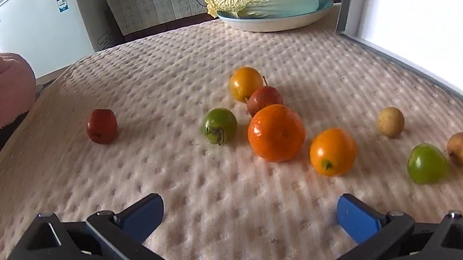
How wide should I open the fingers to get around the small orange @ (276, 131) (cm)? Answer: about 3.9 centimetres
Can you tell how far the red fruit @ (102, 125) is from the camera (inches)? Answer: about 9.1 inches
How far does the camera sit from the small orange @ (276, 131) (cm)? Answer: about 17.7 centimetres
